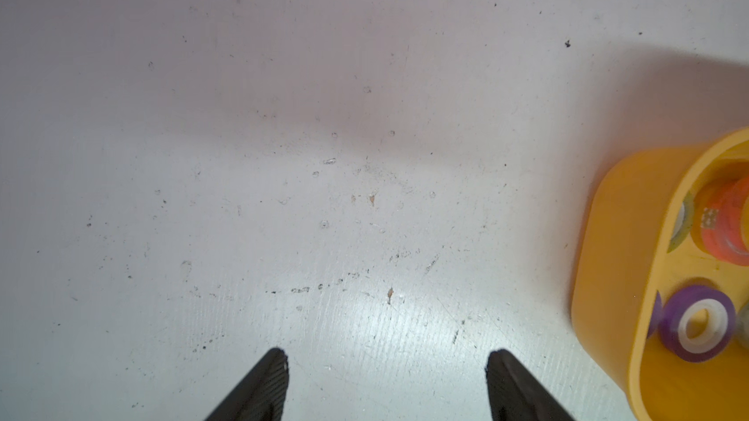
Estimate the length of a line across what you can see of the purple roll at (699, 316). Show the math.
True size ≈ 5.2 cm
Endpoints: (683, 359), (711, 288)
Size in pixels = √((711 − 683)² + (359 − 288)²) = 76 px
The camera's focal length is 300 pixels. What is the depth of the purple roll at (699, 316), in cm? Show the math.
Distance = focal length × true size ÷ size in pixels = 300 × 5.2 ÷ 76 = 20.5 cm
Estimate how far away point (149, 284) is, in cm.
18.8
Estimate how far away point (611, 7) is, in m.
0.189
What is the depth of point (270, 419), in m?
0.084
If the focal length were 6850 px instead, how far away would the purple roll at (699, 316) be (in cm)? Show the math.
Distance = focal length × true size ÷ size in pixels = 6850 × 5.2 ÷ 76 = 468.7 cm
